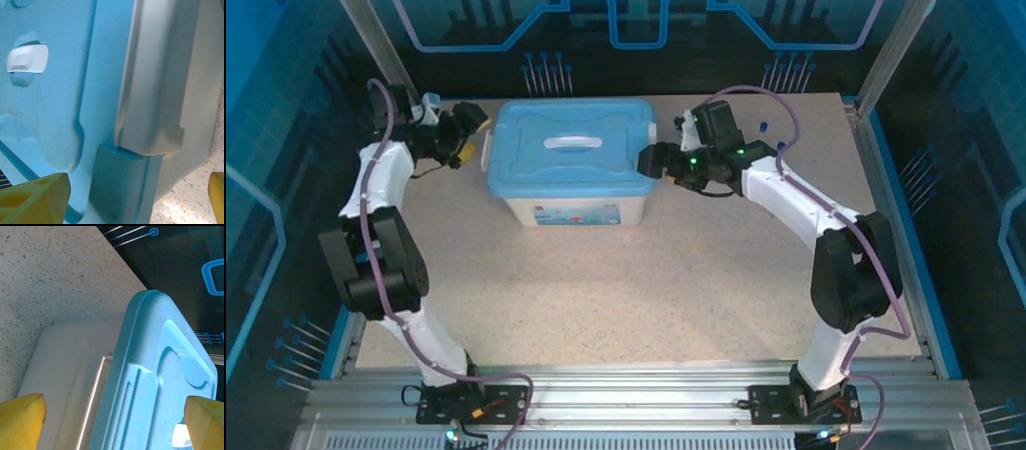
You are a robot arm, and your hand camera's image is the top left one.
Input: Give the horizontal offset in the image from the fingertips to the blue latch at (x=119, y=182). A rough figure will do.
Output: Left: 1 cm
